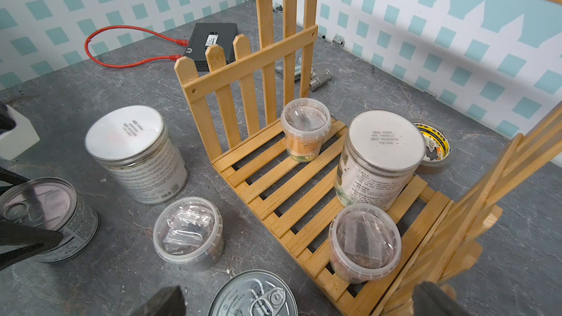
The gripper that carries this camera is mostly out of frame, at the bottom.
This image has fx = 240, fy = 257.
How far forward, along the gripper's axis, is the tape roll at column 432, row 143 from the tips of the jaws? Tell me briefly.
About 33.6 centimetres, forward only.

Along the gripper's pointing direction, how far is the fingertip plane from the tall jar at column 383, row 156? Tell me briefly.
Approximately 17.3 centimetres.

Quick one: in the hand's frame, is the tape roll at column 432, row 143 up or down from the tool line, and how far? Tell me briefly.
The gripper should go 6.8 centimetres down.

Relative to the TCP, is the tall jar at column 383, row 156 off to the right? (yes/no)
Yes.

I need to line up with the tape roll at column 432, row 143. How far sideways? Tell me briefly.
Close to 23.3 centimetres right.

